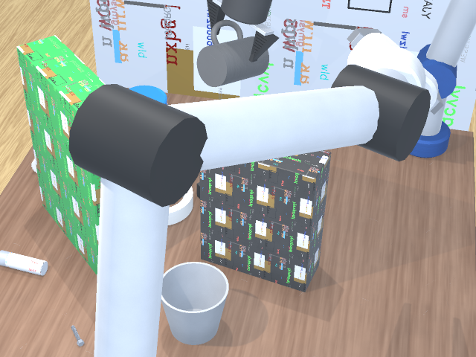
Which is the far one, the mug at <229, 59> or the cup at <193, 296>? Between the cup at <193, 296> and the mug at <229, 59>, the one that lies farther from the camera is the mug.
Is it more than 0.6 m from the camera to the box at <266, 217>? Yep.
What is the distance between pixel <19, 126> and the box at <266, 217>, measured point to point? The estimated distance from the box at <266, 217> to pixel <19, 126> is 1.63 m.
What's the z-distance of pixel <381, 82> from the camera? From where the picture was taken, pixel <381, 82> is about 0.73 m away.
